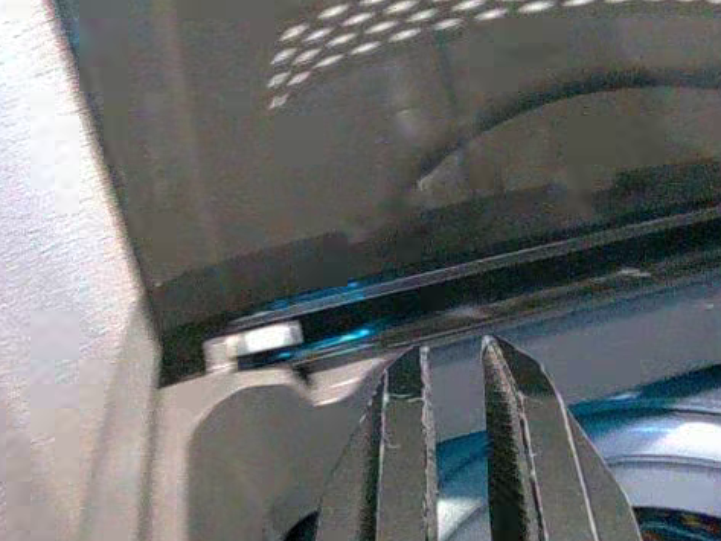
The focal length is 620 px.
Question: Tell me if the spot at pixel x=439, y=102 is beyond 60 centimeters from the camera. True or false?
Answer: False.

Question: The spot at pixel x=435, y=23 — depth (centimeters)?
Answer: The camera is 28.2 centimeters from the spot at pixel x=435, y=23.

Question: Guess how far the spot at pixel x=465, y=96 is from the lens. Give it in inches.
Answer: Depth: 11.8 inches.

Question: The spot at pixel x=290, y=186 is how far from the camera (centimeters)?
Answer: Its depth is about 29.4 centimeters.

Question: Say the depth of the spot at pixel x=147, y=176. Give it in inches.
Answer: I'd say 10.7 inches.

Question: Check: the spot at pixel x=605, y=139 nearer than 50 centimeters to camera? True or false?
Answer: True.

